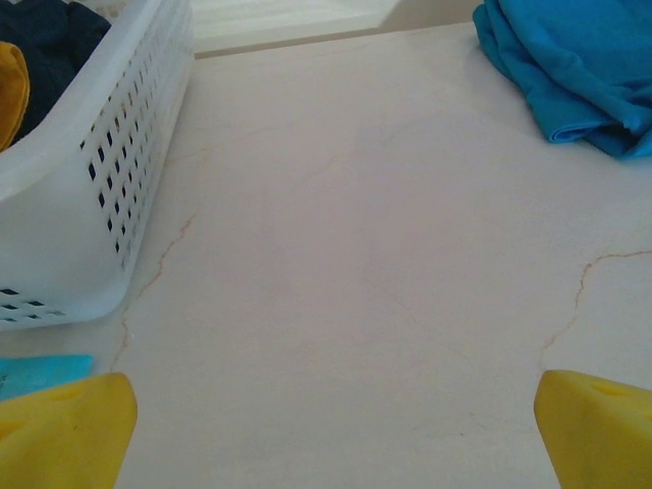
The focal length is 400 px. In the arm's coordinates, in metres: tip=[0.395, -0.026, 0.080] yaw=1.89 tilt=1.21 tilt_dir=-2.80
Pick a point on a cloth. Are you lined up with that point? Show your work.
Cloth: at (578, 55)
Going straight down, the gripper lands at: (345, 469)
Gap right in the picture ≈ 0.167 m
Gap up in the picture ≈ 0.238 m
Picture right, in the arm's axes = (cos(yaw), sin(yaw)) = (cos(1.89), sin(1.89)) = (-0.314, 0.949)
Picture up, in the arm's axes = (-sin(yaw), cos(yaw)) = (-0.949, -0.314)
Move = gap right × picture right + gap up × picture up = 0.167 × (-0.314, 0.949) + 0.238 × (-0.949, -0.314) = (-0.278, 0.084) m
Goal = tip + move = (0.395, -0.026) + (-0.278, 0.084) = (0.117, 0.058) m
Length of the move = √((-0.278)² + 0.084²) = 0.290 m
Lined up (within 0.02 m)? 0.290 ≥ 0.02, so no
